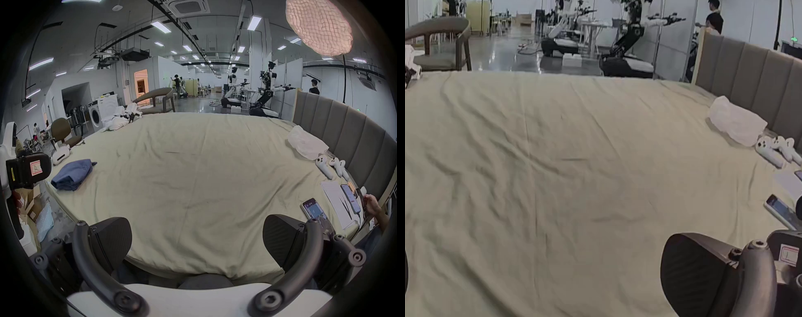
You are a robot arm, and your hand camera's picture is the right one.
the surface at (484,30) depth (from camera): 5591 mm
Euclidean distance the surface at (484,30) to the surface at (663,20): 5776 mm
lens-to-surface at (671,219) distance: 408 mm
